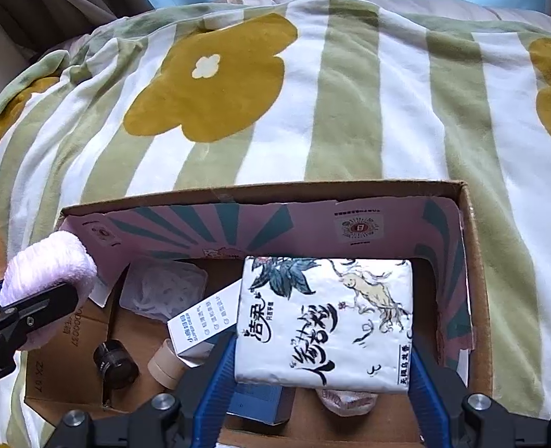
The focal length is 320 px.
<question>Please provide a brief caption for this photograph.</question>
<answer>Gripper holding a printed pack over a box</answer>
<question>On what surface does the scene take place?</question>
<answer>The scene is set on a green and white striped fabric with large mustard-coloured flowers.</answer>
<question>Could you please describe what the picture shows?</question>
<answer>A gripper with blue fingers holds a white pack printed with dark characters and illustrations above an open cardboard box containing assorted small items.</answer>
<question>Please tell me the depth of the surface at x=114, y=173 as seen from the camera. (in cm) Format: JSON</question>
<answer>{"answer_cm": 35.4}</answer>
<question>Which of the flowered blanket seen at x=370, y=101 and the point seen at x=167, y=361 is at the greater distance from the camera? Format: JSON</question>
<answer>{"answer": "flowered blanket"}</answer>
